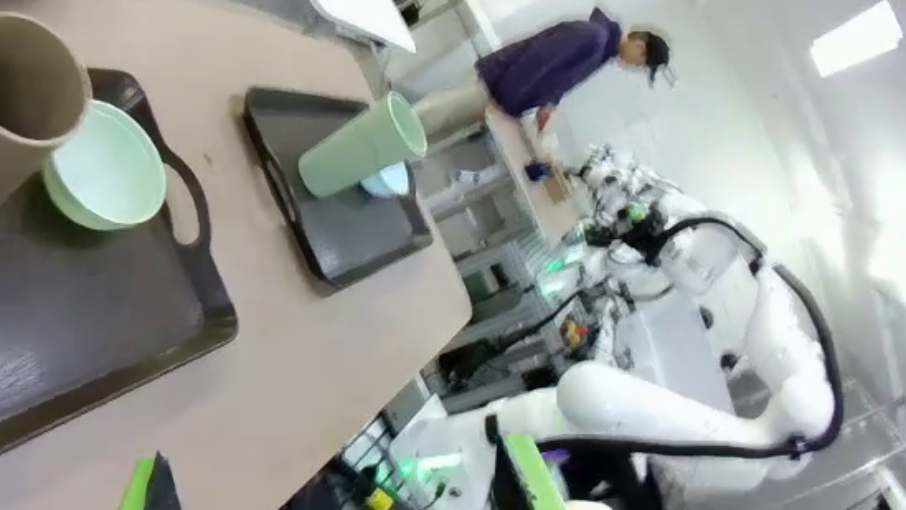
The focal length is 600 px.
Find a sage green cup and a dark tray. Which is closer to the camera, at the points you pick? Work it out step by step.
Sage green cup: pixel (385, 134), depth: about 72.2 cm
Dark tray: pixel (7, 335), depth: about 36.5 cm
Comparison: 36.5 < 72.2
Closer: dark tray
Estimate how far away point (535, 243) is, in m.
2.517
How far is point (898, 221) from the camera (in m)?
2.266
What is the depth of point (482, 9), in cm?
369.8
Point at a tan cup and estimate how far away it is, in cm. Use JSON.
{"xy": [10, 96], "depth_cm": 31.6}
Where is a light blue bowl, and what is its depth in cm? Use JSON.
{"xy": [106, 175], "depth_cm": 47.5}
